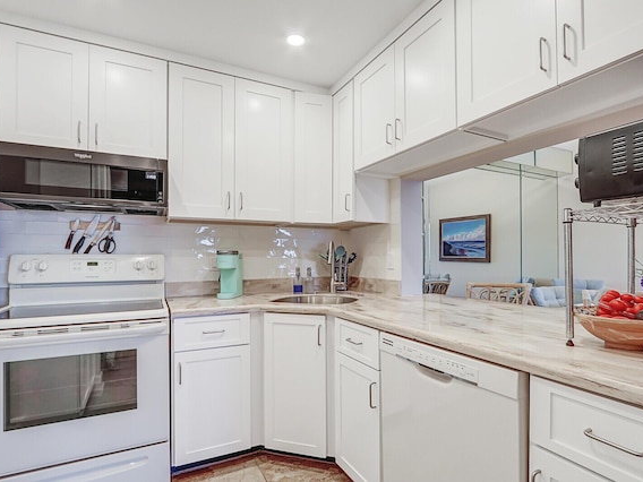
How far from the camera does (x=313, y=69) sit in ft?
8.14

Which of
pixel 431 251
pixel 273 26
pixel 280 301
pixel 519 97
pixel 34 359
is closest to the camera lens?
pixel 519 97

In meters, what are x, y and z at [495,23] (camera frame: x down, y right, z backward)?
(-0.84, 0.67, -1.41)

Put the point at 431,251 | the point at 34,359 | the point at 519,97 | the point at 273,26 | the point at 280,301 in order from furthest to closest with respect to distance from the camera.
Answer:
the point at 431,251, the point at 280,301, the point at 273,26, the point at 34,359, the point at 519,97

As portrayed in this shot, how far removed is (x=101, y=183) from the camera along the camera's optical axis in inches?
79.3

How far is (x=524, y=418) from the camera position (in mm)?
989

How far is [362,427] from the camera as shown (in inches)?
68.3

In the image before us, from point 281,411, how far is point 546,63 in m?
2.04

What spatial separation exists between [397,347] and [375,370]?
22 centimetres

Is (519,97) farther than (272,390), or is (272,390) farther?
(272,390)

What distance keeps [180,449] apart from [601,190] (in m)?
2.16

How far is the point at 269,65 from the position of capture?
2431 millimetres

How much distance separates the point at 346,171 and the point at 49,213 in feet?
6.04

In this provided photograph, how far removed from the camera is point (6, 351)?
1615 mm

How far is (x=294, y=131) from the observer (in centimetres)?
263

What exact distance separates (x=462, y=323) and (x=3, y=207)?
8.20 ft

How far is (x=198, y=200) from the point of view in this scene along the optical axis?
2.34 metres

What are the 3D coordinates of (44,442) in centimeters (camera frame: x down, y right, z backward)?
(89, -121, -166)

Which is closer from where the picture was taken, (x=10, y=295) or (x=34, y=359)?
(x=34, y=359)

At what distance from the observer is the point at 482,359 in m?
1.11

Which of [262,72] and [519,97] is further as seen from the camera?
[262,72]

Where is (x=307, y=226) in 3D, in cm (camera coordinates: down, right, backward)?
(-11, -11, -292)

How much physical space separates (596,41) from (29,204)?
2.61 meters
